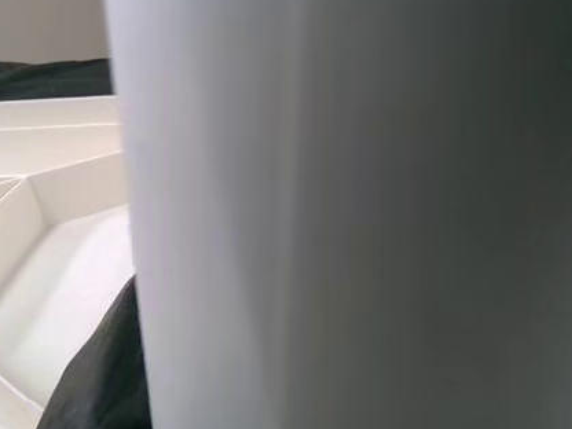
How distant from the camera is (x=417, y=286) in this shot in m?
0.051

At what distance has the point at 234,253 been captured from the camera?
0.177ft

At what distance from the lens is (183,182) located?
56 mm

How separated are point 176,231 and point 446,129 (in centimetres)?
2.9

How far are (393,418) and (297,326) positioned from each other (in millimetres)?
14

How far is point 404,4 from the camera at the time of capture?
0.043m

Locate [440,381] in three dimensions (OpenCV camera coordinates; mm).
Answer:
(15, 16, 55)

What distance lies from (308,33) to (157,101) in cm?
1.8

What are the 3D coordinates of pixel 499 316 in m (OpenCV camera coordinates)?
(0.020, 0.009, 0.053)

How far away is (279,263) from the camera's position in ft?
0.172

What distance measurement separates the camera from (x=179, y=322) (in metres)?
0.061

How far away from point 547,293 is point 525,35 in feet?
0.077

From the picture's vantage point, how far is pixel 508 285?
51 millimetres

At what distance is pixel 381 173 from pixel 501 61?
0.042ft

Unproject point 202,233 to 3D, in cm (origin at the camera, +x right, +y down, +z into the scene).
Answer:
(-0.8, 0.2, 5.5)

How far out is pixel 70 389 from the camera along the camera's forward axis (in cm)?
6.7

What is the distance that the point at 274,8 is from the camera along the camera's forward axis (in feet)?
0.150
